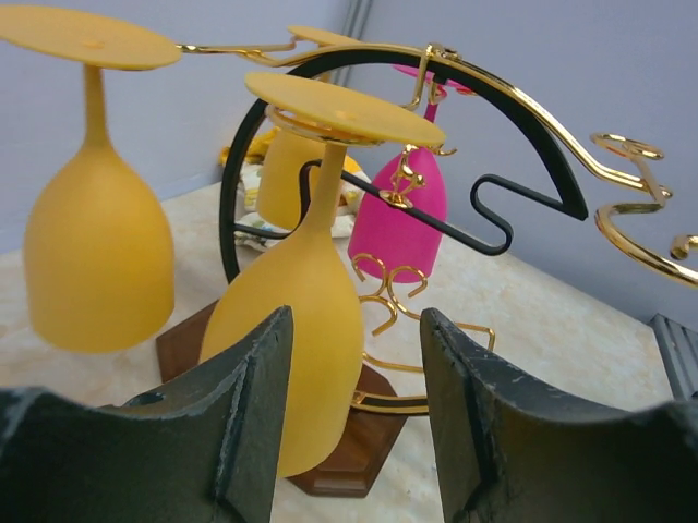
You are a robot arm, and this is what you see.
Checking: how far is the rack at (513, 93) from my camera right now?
around 219 mm
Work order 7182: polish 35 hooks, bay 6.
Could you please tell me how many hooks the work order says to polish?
35 hooks
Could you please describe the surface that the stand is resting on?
The stand is resting on a pale, light-coloured surface.
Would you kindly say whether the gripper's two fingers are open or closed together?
The gripper's fingers are open, with a gap between them.
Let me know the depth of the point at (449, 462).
around 101 mm
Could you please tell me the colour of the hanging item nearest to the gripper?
It is yellow.
